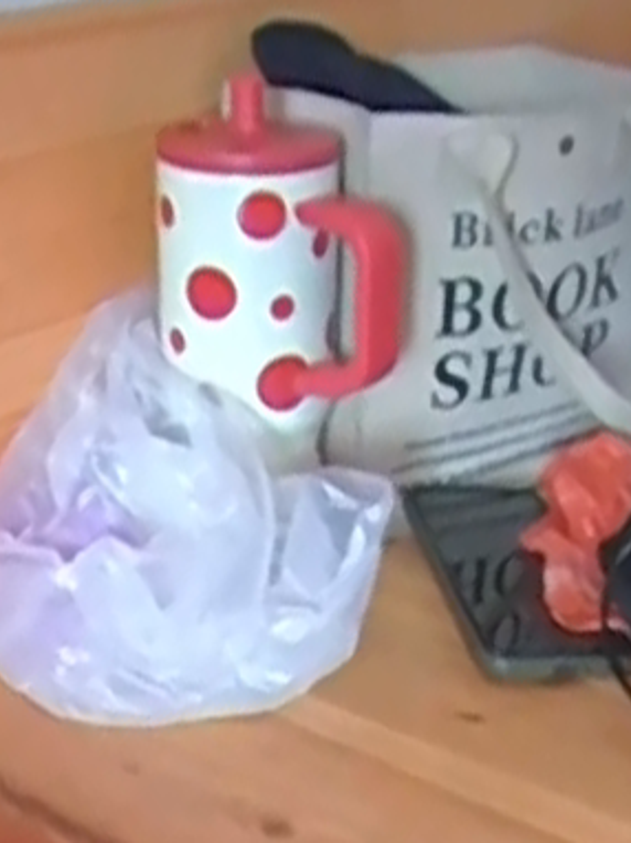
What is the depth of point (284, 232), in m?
0.66
